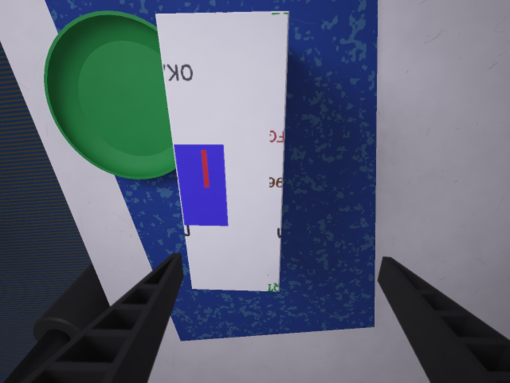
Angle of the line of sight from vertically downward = 24°
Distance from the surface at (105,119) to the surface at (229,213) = 22.3cm
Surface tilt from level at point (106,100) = 0°
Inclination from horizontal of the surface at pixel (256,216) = 0°
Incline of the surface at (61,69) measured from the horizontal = 42°
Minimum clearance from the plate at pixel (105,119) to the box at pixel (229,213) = 0.8cm
